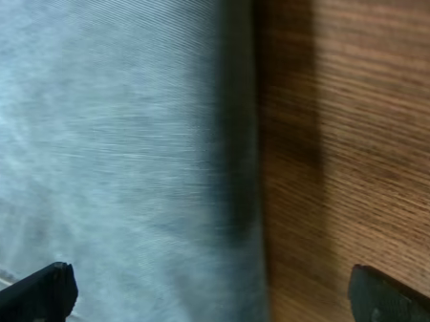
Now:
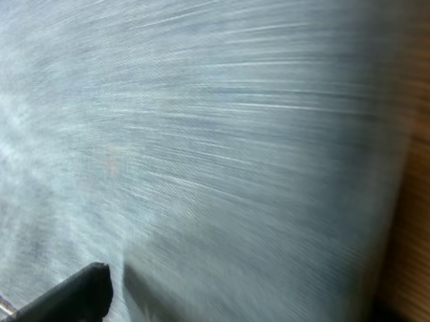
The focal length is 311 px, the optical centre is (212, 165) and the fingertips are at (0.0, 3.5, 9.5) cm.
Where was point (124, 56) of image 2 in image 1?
[91, 86]
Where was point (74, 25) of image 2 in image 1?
[56, 68]
